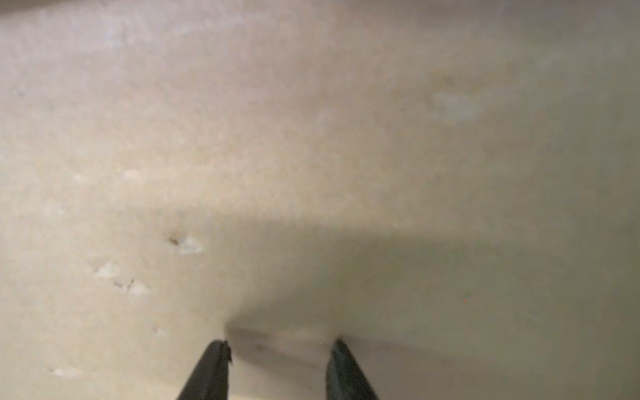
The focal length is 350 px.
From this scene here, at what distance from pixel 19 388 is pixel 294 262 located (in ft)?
0.41

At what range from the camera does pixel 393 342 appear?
10.2 cm

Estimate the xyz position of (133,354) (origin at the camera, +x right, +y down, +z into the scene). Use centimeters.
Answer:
(-5.9, 4.5, 11.0)

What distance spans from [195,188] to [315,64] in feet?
0.12

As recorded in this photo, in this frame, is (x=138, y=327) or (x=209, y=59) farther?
(x=138, y=327)

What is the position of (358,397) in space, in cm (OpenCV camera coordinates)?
(0.7, 3.7, 7.8)

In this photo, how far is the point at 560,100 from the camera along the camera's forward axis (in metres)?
0.07

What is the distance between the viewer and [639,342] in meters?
0.10

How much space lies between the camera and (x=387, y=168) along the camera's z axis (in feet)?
0.24

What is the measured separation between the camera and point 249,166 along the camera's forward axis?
2.84 inches

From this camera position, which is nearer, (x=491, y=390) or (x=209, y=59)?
(x=209, y=59)

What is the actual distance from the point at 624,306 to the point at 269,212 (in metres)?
0.08

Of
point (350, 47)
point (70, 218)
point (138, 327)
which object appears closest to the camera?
point (350, 47)

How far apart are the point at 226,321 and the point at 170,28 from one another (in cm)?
7.3

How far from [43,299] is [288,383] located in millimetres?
77

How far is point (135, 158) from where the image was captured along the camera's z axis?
0.07 meters

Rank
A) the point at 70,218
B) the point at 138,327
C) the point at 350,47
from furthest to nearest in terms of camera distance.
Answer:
1. the point at 138,327
2. the point at 70,218
3. the point at 350,47

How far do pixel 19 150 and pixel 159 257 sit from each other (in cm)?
3.9

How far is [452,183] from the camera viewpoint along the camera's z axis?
7.5cm

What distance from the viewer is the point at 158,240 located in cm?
8.3

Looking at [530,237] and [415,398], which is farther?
[415,398]

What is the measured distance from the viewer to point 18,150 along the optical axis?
7.0 cm

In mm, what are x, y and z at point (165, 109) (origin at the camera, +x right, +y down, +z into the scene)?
(-31, -17, 65)
